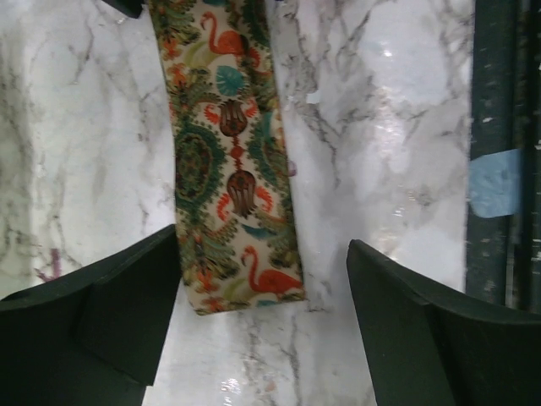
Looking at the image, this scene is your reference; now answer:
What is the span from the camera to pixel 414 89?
6.11 inches

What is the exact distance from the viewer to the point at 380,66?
0.157 m

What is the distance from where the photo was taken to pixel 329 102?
15.9 cm

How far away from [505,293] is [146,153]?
0.616ft

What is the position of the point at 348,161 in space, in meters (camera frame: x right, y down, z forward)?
(0.036, -0.022, 0.159)

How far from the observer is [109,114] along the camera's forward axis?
169 mm

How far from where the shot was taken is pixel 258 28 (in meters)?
0.155

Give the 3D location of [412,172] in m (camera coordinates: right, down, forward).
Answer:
(0.066, -0.016, 0.156)

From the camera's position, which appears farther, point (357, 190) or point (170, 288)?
point (357, 190)

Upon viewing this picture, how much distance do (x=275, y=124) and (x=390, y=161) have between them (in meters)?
0.057

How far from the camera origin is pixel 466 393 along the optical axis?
63 mm

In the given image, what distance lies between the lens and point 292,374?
0.533ft

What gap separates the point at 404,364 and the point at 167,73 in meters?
0.144

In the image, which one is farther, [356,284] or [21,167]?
[21,167]

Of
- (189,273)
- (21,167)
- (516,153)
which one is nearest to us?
(189,273)

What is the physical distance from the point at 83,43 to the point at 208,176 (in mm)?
110

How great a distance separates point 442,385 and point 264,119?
0.116 metres

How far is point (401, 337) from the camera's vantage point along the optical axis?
0.294 feet

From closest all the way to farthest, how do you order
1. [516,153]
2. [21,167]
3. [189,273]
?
1. [189,273]
2. [516,153]
3. [21,167]

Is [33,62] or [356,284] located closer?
[356,284]

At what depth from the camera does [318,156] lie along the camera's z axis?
0.525 feet

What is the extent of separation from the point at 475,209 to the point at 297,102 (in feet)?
0.328

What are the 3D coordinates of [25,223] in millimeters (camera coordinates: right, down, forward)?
(-132, 9, 175)
